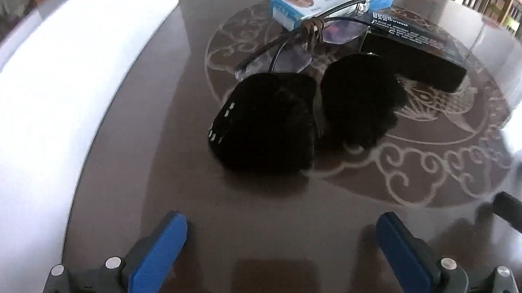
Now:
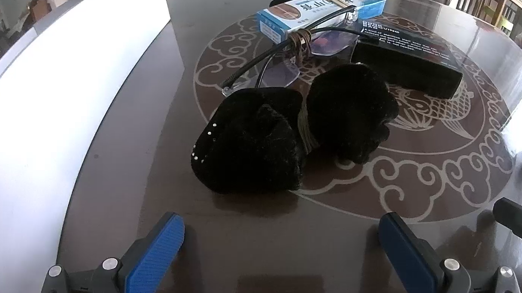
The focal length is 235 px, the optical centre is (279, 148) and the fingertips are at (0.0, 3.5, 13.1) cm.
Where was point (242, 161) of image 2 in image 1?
[258, 139]
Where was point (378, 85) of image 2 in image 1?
[388, 75]
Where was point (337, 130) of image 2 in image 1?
[348, 116]
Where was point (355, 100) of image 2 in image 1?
[365, 90]
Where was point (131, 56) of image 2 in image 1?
[140, 38]
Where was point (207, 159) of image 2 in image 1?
[223, 140]
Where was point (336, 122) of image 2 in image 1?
[347, 109]
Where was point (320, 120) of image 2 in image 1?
[332, 106]
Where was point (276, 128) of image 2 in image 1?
[293, 111]
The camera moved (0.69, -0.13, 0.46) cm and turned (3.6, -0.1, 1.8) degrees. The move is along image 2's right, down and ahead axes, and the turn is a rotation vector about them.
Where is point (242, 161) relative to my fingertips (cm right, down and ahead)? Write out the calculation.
Match in image 1: (258, 139)
Lens distortion: too large to triangulate
Estimated depth ≈ 11.3 cm
Right of the camera = (x - centre x) · depth / focal length = (242 - 279) · 11.3 / 235 = -1.8 cm
Down from the camera = (y - centre y) · depth / focal length = (161 - 148) · 11.3 / 235 = 0.6 cm
Offset = (right, down, depth) - fingertips = (-1.8, 0.6, 11.3) - (0.0, 3.5, 13.1) = (-1.8, -2.9, -1.8) cm
Between the fingers? no
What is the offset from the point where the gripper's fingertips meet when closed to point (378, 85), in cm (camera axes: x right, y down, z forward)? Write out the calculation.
Match in image 1: (388, 75)
Lens distortion: too large to triangulate
Estimated depth ≈ 11.7 cm
Right of the camera ≈ 5.4 cm
Down from the camera ≈ -3.4 cm
Offset = (right, down, depth) - fingertips = (5.4, -3.4, 11.7) - (0.0, 3.5, 13.1) = (5.4, -6.9, -1.4) cm
Between the fingers? no
